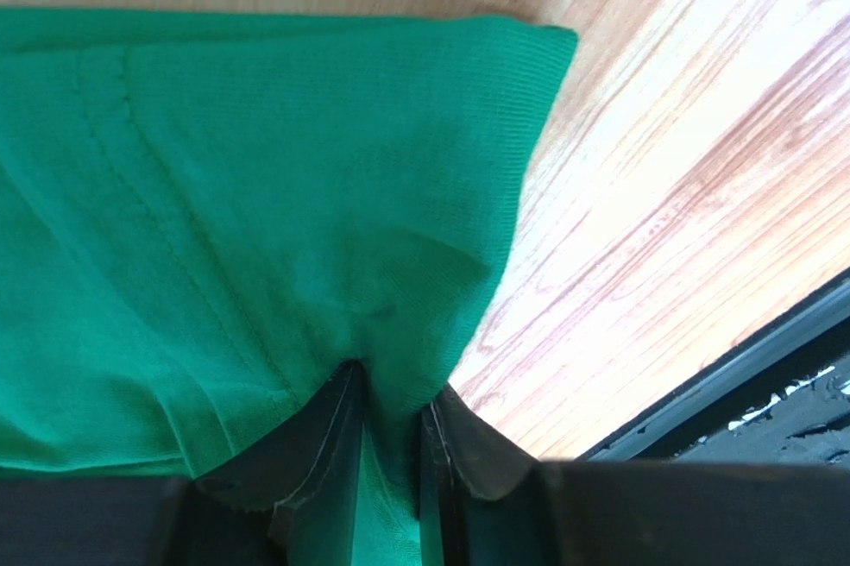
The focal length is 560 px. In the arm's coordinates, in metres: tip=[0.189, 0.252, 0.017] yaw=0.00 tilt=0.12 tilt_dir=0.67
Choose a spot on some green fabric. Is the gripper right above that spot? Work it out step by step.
Green fabric: at (103, 195)
Spot straight below the gripper: (385, 372)
Error right in the picture ≈ -0.053 m
Error up in the picture ≈ 0.058 m
Picture right, in the arm's axes = (cos(yaw), sin(yaw)) = (cos(0.00), sin(0.00)) = (1.000, 0.000)
Picture up, in the arm's axes = (-sin(yaw), cos(yaw)) = (0.000, 1.000)
Move = error right × picture right + error up × picture up = -0.053 × (1.000, 0.000) + 0.058 × (0.000, 1.000) = (-0.053, 0.058) m
Goal = tip + move = (0.189, 0.252) + (-0.053, 0.058) = (0.136, 0.310) m
Length of the move = √((-0.053)² + 0.058²) = 0.079 m
Lined up (within 0.02 m)? 0.079 ≥ 0.02, so no
